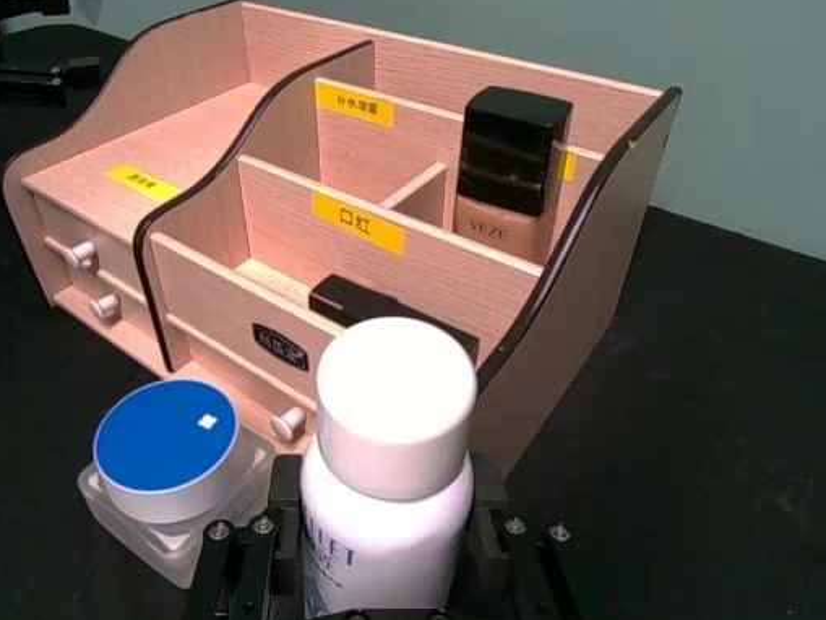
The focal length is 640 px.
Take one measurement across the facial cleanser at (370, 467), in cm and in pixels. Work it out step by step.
True size ≈ 3.8 cm
Edge pixels: (303, 465), (471, 471)
Size in pixels = √((471 − 303)² + (471 − 465)²) = 168 px
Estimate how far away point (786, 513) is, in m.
0.266
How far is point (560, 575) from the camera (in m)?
0.127
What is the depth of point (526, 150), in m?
0.243
